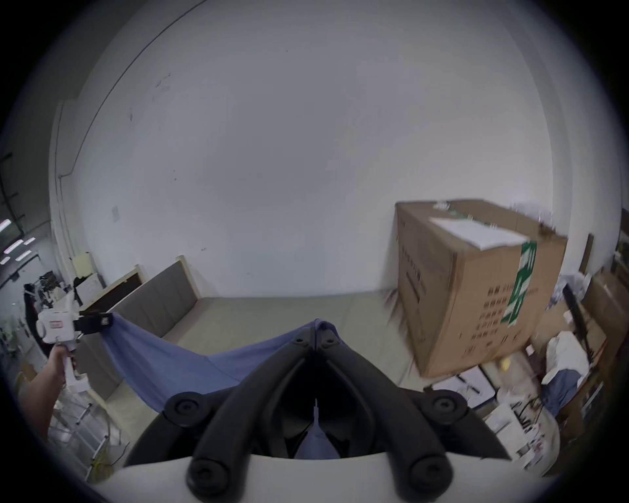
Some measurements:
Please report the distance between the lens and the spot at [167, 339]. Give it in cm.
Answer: 87.0 cm
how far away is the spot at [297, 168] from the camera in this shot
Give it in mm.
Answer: 883 mm
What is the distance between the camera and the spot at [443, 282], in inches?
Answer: 15.8 in
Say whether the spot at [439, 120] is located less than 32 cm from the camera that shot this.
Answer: no
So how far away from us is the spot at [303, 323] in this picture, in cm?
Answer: 91.8 cm
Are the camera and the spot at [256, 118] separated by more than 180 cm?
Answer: no
